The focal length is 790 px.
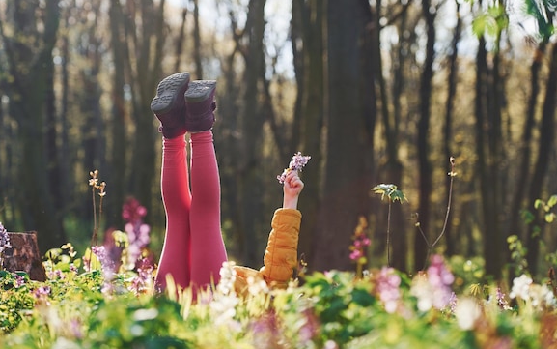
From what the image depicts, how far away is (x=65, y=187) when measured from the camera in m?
23.6

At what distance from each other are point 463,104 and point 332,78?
2103 centimetres

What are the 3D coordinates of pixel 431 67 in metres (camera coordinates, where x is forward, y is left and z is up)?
(15.03, -2.93, 2.04)

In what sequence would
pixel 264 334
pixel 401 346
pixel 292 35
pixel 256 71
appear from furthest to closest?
pixel 292 35
pixel 256 71
pixel 264 334
pixel 401 346

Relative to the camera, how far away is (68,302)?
145 inches

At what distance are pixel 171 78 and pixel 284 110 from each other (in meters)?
20.8

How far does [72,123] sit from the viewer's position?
3007 centimetres

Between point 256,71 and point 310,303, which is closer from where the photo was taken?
point 310,303

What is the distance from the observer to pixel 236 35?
1839 centimetres

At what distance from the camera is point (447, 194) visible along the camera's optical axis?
23.8 metres

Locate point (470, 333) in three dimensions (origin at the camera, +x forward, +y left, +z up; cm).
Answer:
(272, -66, -55)

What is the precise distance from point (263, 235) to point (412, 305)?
21.3 meters

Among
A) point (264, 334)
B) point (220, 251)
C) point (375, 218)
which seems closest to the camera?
point (264, 334)

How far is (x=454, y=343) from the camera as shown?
266 centimetres

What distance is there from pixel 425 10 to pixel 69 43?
13451mm

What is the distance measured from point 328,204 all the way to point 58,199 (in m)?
14.4

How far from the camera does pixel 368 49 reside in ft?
41.7

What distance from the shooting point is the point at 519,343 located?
289cm

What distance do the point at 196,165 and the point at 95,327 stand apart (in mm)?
2503

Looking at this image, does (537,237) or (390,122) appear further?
(390,122)

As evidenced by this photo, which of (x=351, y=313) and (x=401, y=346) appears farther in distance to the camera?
(x=351, y=313)

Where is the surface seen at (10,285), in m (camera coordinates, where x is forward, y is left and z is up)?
(5.22, 1.78, -0.74)

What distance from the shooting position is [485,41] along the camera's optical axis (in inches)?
555
